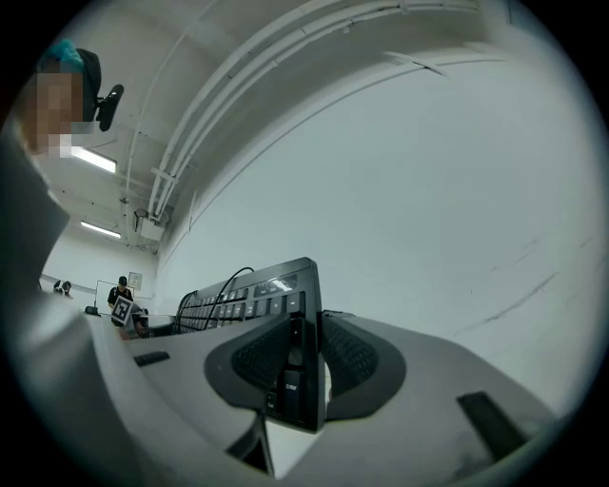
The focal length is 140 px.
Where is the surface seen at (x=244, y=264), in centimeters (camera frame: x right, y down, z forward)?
(-30.6, 11.9, 67.5)

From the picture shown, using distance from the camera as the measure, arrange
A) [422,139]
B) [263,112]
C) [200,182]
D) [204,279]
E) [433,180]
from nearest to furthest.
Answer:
[433,180] → [422,139] → [204,279] → [263,112] → [200,182]

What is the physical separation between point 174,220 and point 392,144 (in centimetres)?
347.8

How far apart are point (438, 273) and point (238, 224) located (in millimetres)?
910

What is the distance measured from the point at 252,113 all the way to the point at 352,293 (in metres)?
2.26

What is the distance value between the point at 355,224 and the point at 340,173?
0.718 feet

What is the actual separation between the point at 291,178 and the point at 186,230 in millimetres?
1733

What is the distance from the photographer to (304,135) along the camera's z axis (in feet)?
2.28

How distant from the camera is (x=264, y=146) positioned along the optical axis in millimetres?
907

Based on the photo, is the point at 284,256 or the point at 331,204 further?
the point at 284,256

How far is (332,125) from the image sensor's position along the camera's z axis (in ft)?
1.97

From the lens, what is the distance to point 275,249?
57.9cm

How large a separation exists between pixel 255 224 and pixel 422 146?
2.520 ft

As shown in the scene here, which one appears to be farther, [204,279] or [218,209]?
[218,209]

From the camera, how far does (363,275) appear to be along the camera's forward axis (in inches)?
14.58

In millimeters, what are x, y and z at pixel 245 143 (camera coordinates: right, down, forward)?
(-606, -995, 1233)

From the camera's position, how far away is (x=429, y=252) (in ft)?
0.95

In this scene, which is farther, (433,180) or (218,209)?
(218,209)

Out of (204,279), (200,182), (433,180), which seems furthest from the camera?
(200,182)

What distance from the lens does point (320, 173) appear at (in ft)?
1.81

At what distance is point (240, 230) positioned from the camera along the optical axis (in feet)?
2.53

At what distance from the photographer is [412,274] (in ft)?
0.99

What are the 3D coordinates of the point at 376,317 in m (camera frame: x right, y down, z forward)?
(0.181, 0.196, 0.322)
